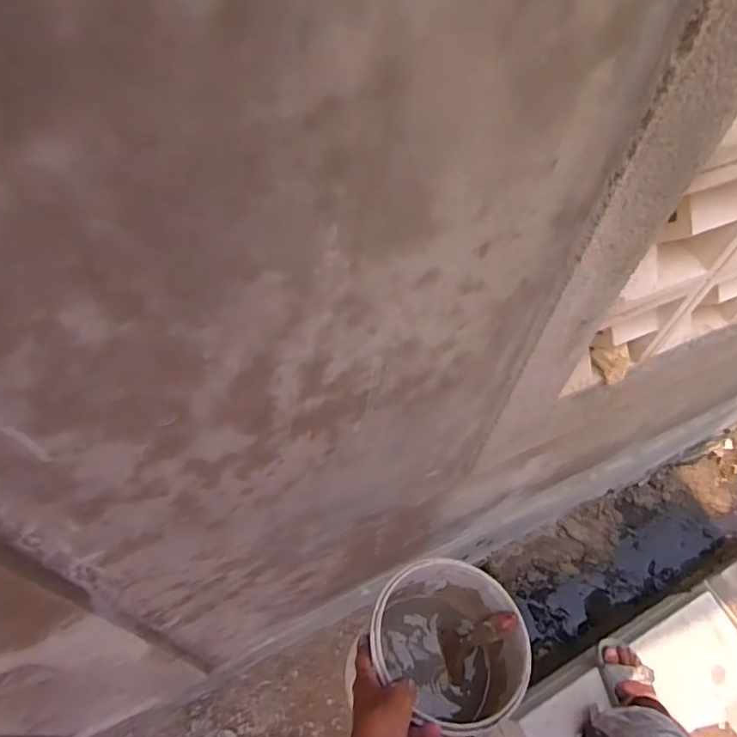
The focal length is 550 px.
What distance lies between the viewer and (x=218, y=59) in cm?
22.2

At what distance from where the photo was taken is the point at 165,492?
0.476 m

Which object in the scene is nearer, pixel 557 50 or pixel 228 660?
pixel 557 50

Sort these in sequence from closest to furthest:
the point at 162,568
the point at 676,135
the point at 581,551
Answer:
the point at 676,135 < the point at 162,568 < the point at 581,551

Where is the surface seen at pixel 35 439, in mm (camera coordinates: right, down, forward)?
(-207, 44, 346)

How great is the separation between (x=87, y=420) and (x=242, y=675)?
3.342 feet

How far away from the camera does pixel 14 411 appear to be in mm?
322

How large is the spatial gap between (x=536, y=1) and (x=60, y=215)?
245 mm

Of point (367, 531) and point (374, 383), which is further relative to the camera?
point (367, 531)

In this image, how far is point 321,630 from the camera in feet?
3.995

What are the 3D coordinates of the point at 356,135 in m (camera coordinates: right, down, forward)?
(-0.006, -0.119, 0.278)

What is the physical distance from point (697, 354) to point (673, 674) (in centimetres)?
75.4

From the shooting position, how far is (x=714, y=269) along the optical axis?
0.646m

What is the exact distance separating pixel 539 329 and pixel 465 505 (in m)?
0.538

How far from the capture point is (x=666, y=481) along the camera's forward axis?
1.887 m

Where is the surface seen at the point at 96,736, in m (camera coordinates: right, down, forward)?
(-0.502, 0.680, 1.032)

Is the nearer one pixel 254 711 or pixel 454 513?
pixel 454 513

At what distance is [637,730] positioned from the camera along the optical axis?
714 millimetres

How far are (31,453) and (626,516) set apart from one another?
1883 millimetres

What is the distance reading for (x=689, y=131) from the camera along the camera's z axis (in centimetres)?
38.6

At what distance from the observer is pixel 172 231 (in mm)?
279

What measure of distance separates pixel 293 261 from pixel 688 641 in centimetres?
132.9

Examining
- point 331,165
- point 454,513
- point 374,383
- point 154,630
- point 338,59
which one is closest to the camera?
point 338,59
